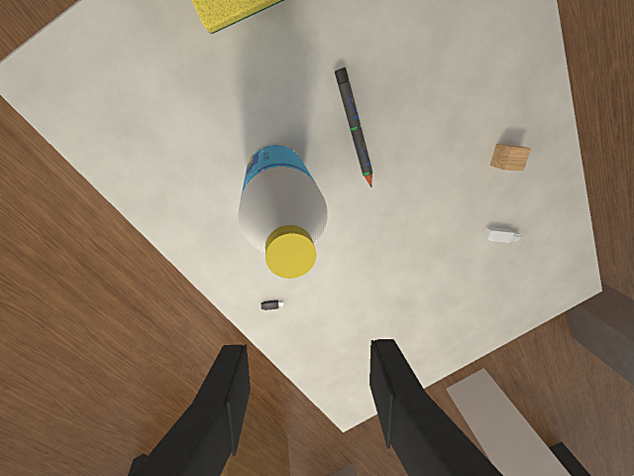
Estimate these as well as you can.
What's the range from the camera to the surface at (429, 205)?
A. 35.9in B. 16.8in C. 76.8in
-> B. 16.8in
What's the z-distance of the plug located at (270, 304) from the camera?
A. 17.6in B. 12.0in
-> A. 17.6in
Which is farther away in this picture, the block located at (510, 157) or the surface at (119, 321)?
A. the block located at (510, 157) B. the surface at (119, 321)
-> B. the surface at (119, 321)
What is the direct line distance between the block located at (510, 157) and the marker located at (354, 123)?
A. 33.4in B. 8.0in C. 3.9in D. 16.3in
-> B. 8.0in
